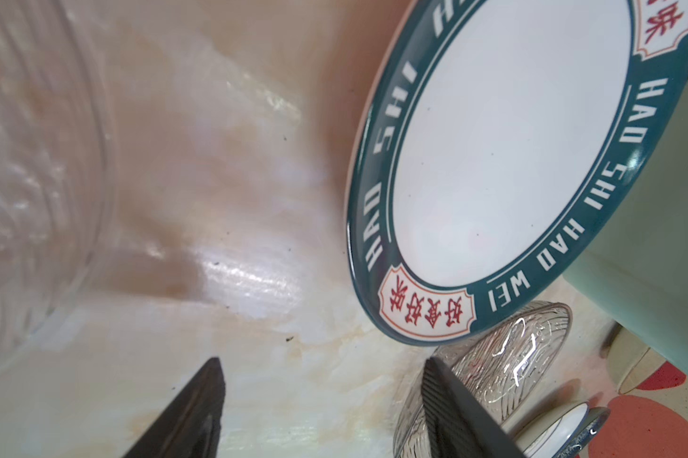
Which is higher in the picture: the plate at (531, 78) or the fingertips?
In the picture, the plate at (531, 78) appears higher than the fingertips.
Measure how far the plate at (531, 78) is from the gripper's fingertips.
The fingertips are 127mm from the plate at (531, 78).
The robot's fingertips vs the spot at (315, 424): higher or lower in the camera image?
The robot's fingertips are higher in the camera image.
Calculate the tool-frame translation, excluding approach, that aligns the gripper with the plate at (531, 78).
Move 83mm right and 69mm up.
